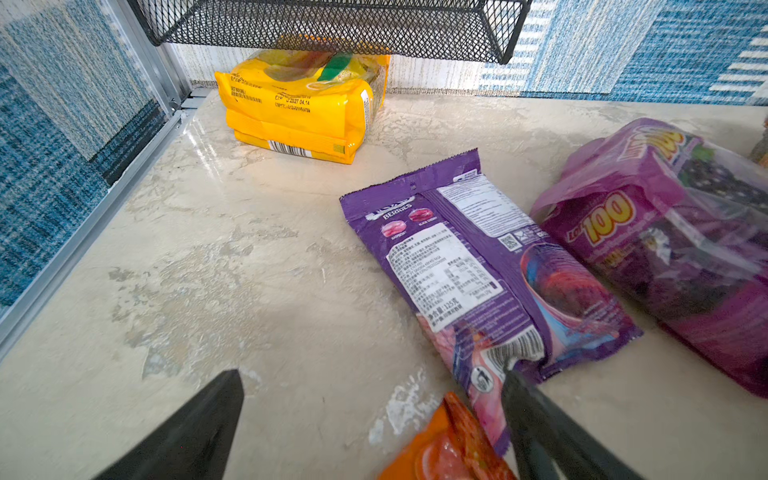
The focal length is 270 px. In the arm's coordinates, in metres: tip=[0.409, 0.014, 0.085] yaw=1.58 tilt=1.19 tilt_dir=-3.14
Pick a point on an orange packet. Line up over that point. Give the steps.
Orange packet: at (444, 453)
Spot straight below the gripper: (364, 420)
Error right in the image: about 0.035 m
Error up in the image: about -0.015 m
Image right, in the arm's axes = (cos(yaw), sin(yaw)) = (cos(1.58), sin(1.58)) = (-0.009, 1.000)
Image up, in the arm's axes = (-sin(yaw), cos(yaw)) = (-1.000, -0.009)
Move = error right * image right + error up * image up = 0.035 * (-0.009, 1.000) + (-0.015) * (-1.000, -0.009) = (0.015, 0.035) m
New position = tip + move = (0.409, 0.014) + (0.015, 0.035) = (0.424, 0.049) m
Length of the move = sqrt(0.015^2 + 0.035^2) = 0.038 m
Lined up to begin with (within 0.02 m)? 0.038 >= 0.02, so no
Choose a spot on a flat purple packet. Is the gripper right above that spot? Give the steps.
Flat purple packet: at (478, 265)
Spot straight below the gripper: (364, 420)
Error right in the image: about 0.072 m
Error up in the image: about 0.071 m
Image right, in the arm's axes = (cos(yaw), sin(yaw)) = (cos(1.58), sin(1.58)) = (-0.009, 1.000)
Image up, in the arm's axes = (-sin(yaw), cos(yaw)) = (-1.000, -0.009)
Move = error right * image right + error up * image up = 0.072 * (-0.009, 1.000) + 0.071 * (-1.000, -0.009) = (-0.072, 0.071) m
New position = tip + move = (0.409, 0.014) + (-0.072, 0.071) = (0.337, 0.085) m
Length of the move = sqrt((-0.072)^2 + 0.071^2) = 0.101 m
Lined up (within 0.02 m)? 0.101 >= 0.02, so no
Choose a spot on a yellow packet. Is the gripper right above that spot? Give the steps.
Yellow packet: at (299, 112)
Spot straight below the gripper: (364, 420)
Error right in the image: about -0.057 m
Error up in the image: about 0.203 m
Image right, in the arm's axes = (cos(yaw), sin(yaw)) = (cos(1.58), sin(1.58)) = (-0.009, 1.000)
Image up, in the arm's axes = (-sin(yaw), cos(yaw)) = (-1.000, -0.009)
Move = error right * image right + error up * image up = -0.057 * (-0.009, 1.000) + 0.203 * (-1.000, -0.009) = (-0.202, -0.059) m
New position = tip + move = (0.409, 0.014) + (-0.202, -0.059) = (0.207, -0.045) m
Length of the move = sqrt((-0.202)^2 + (-0.059)^2) = 0.210 m
Lined up (within 0.02 m)? 0.210 >= 0.02, so no
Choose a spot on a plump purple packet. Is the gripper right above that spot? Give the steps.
Plump purple packet: at (665, 249)
Spot straight below the gripper: (364, 420)
Error right in the image: about 0.179 m
Error up in the image: about 0.071 m
Image right, in the arm's axes = (cos(yaw), sin(yaw)) = (cos(1.58), sin(1.58)) = (-0.009, 1.000)
Image up, in the arm's axes = (-sin(yaw), cos(yaw)) = (-1.000, -0.009)
Move = error right * image right + error up * image up = 0.179 * (-0.009, 1.000) + 0.071 * (-1.000, -0.009) = (-0.073, 0.178) m
New position = tip + move = (0.409, 0.014) + (-0.073, 0.178) = (0.336, 0.192) m
Length of the move = sqrt((-0.073)^2 + 0.178^2) = 0.192 m
Lined up (within 0.02 m)? 0.192 >= 0.02, so no
